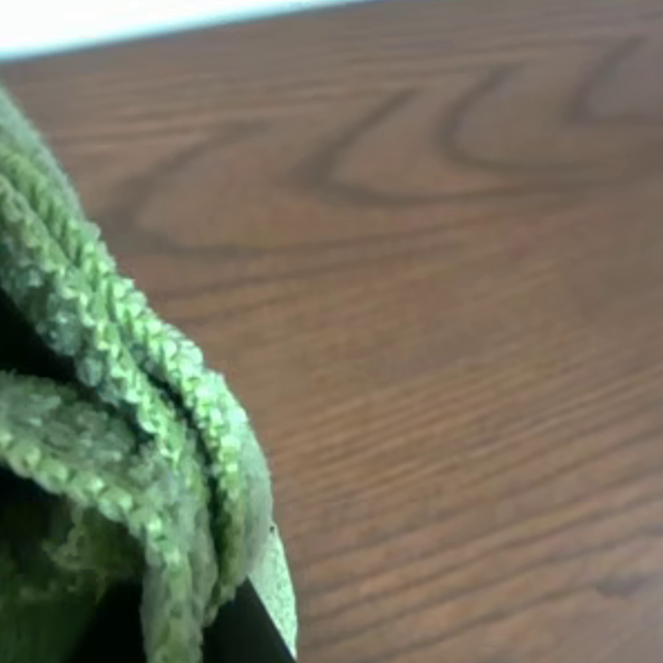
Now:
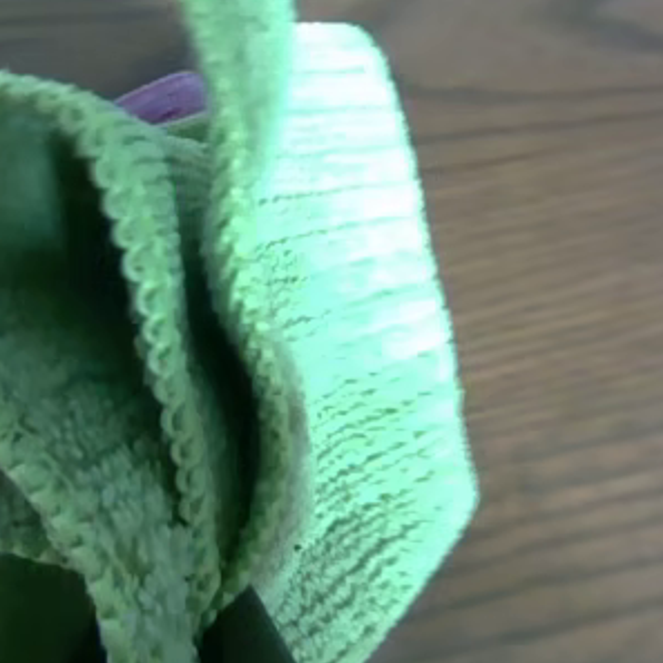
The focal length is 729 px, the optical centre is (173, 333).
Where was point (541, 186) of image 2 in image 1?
[289, 327]
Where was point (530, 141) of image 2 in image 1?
[278, 289]
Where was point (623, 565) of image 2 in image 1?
[377, 659]
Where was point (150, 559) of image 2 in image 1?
moved
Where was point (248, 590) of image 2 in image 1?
on the gripper
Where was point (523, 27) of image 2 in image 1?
[268, 192]
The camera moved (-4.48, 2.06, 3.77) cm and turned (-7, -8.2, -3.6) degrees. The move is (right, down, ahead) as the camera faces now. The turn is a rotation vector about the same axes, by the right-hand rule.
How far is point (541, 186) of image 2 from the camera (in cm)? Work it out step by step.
In image 1: (289, 327)
Lens distortion: small
Without the rotation = (289, 327) rotated by (7, 8.2, 3.6) degrees = (404, 247)
Parallax in x = 404 - 541 = -137 px
Pixels from centre = 404 - 173 = 231 px
Depth = (focal length * move right - pixels from centre * move ahead) / parallax = (729 * (-4.48) - 231 * 3.77) / (-137) = (-3265.92 - 870.87) / (-137) = -4136.79 / (-137) = 30.2 cm
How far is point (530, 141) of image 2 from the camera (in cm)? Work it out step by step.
In image 1: (278, 289)
Lens distortion: small
Without the rotation = (278, 289) rotated by (7, 8.2, 3.6) degrees = (396, 206)
Parallax in x = 396 - 530 = -134 px
Pixels from centre = 396 - 173 = 223 px
Depth = (focal length * move right - pixels from centre * move ahead) / parallax = (729 * (-4.48) - 223 * 3.77) / (-134) = (-3265.92 - 840.71) / (-134) = -4106.63 / (-134) = 30.6 cm
